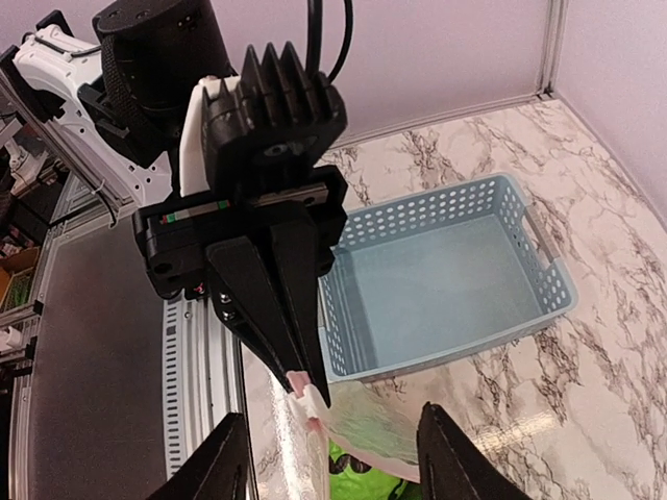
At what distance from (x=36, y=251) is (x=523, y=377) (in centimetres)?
145.0

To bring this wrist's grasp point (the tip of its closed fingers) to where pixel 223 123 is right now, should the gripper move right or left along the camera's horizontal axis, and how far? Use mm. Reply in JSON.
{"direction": "left", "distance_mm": 24}

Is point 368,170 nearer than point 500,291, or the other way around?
point 500,291

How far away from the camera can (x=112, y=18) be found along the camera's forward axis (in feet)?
0.42

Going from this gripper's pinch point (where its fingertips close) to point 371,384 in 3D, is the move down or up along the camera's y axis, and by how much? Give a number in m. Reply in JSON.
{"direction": "down", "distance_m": 0.118}

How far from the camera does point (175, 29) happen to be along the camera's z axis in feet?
0.42

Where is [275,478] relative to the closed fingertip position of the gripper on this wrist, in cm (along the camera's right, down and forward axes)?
(-6.2, 23.4, 28.4)

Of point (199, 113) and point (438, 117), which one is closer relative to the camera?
point (199, 113)

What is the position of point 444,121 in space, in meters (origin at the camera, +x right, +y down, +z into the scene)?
(0.230, -0.241, 0.638)

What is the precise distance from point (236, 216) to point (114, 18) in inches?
4.66

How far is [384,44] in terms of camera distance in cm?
56.4

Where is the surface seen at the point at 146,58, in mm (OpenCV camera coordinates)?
(-82, -86, 136)

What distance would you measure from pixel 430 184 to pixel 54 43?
551 millimetres

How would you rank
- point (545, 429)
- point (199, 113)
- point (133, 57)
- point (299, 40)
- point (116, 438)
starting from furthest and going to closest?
1. point (299, 40)
2. point (116, 438)
3. point (545, 429)
4. point (133, 57)
5. point (199, 113)

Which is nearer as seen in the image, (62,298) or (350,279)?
(350,279)

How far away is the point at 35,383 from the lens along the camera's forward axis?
53.0 centimetres

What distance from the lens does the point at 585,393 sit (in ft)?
1.11

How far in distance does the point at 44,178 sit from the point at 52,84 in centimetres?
100.7

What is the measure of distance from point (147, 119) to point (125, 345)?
19.20 inches

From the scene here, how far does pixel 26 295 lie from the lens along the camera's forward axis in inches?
37.45

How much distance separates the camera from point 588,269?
16.50 inches

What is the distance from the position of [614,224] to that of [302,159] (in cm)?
57.0

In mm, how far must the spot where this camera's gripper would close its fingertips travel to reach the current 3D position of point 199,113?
102

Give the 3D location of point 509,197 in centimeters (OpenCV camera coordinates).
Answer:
(25.1, -6.7, 44.3)

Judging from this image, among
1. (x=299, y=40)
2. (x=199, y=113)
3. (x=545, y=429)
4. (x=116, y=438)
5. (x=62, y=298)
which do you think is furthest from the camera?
(x=62, y=298)

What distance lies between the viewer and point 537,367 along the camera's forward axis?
1.231ft

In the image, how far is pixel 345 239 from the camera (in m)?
0.50
